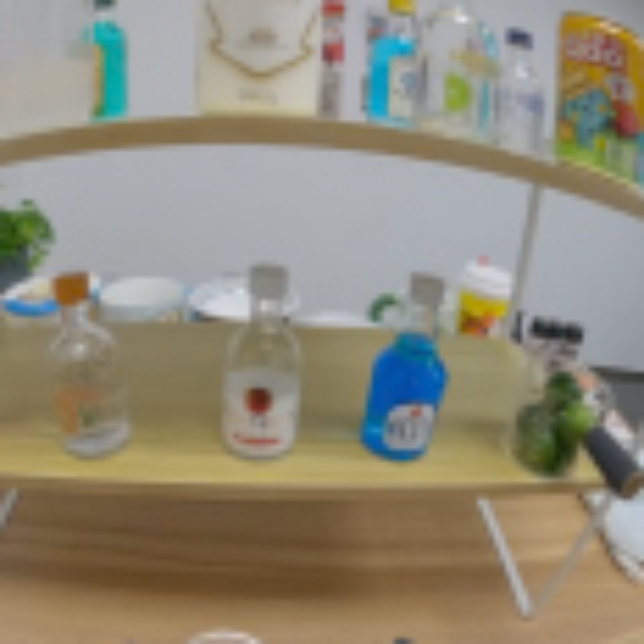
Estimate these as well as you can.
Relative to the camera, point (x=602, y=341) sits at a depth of 2.498 m.
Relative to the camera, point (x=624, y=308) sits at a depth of 2.418 m.
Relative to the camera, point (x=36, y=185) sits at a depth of 1.803 m.
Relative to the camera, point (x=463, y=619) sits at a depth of 0.326 m.
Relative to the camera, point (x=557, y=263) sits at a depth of 2.267 m.
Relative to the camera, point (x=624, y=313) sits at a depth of 2.435 m.
